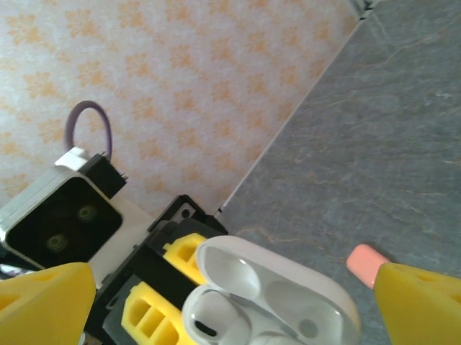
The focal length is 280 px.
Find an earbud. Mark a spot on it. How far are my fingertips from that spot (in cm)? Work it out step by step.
Where the fingertips would meet: at (234, 275), depth: about 9.3 cm
Earbud: at (218, 323), depth: about 9.8 cm
Ahead = object depth - fingertip depth = 9.8 - 9.3 = 0.5 cm
Right of the fingertips: about -0.6 cm
Down from the fingertips: about 1.8 cm
Total distance = sqrt(ahead^2 + right^2 + down^2) = sqrt(0.5^2 + (-0.6)^2 + 1.8^2) = 2.0 cm
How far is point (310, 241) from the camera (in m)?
0.48
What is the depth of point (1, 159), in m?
0.56
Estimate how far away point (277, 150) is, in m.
0.67
